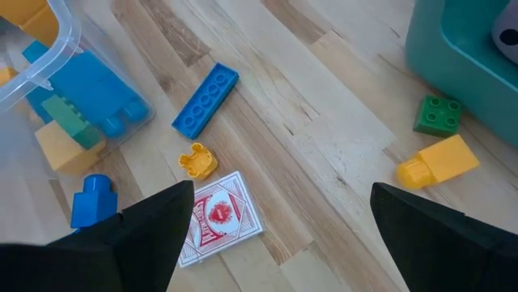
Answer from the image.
Moving the pink-white card over to the yellow block at [447, 159] requires a horizontal shift in the frame to the right.
To place the blue block at [198, 110] at the yellow block at [447, 159], the robot would have to move it horizontally to the right in the image.
In this shot, the vertical image direction of the yellow block at [447, 159] with respect to the blue block at [198, 110] is down.
the on-screen vertical direction for getting the yellow block at [447, 159] to the pink-white card is down
